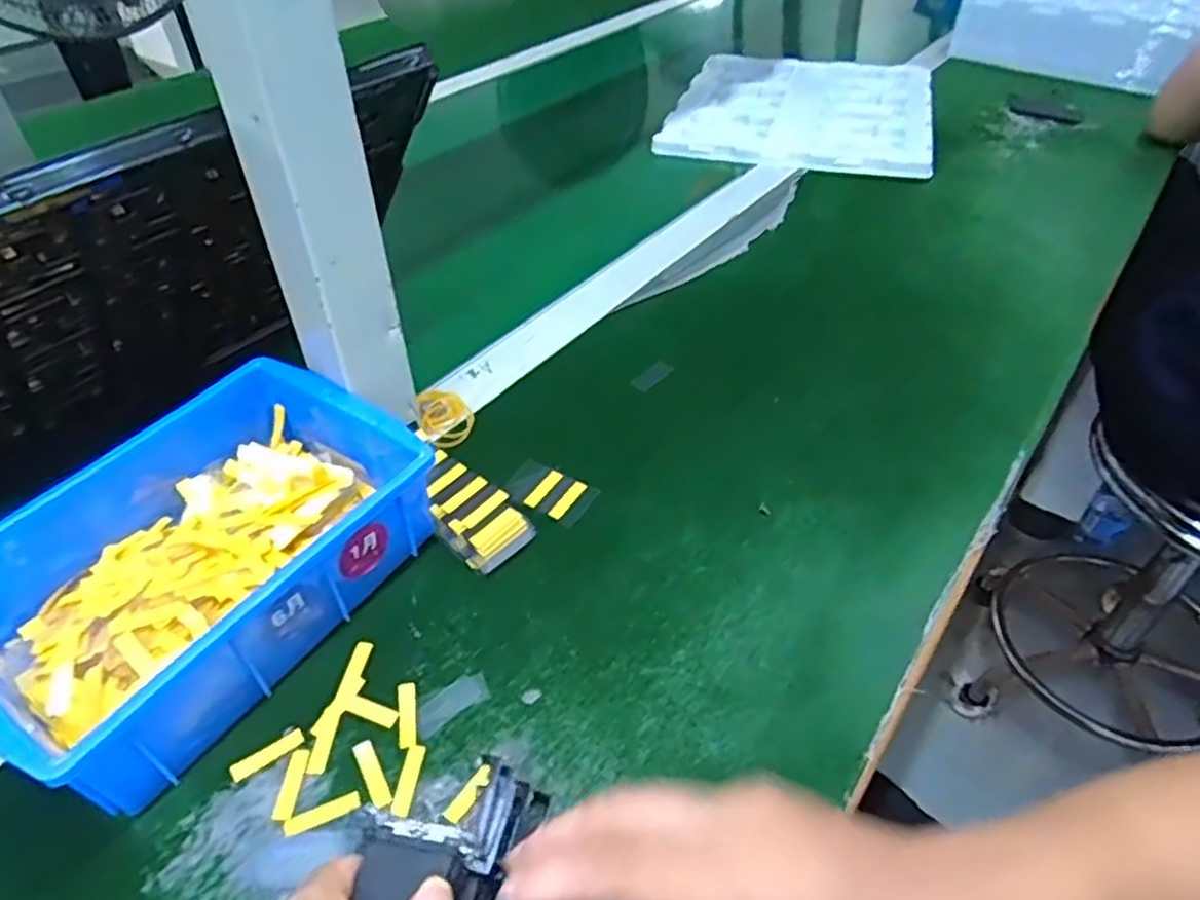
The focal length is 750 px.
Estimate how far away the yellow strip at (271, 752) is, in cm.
32.3
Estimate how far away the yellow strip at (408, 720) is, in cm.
33.5
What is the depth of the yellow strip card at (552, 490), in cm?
43.2
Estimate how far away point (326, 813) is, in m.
0.302
